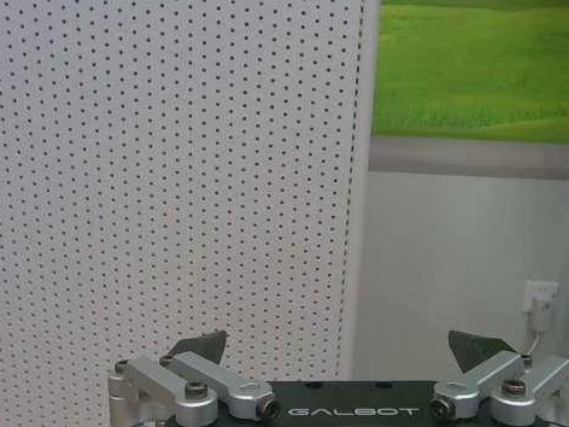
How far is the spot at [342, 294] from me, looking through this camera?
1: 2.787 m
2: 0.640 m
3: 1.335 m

2

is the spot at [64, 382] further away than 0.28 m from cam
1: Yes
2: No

1

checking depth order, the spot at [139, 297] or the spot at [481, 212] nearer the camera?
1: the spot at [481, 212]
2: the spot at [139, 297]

2

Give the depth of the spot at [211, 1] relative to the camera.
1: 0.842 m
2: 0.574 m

2

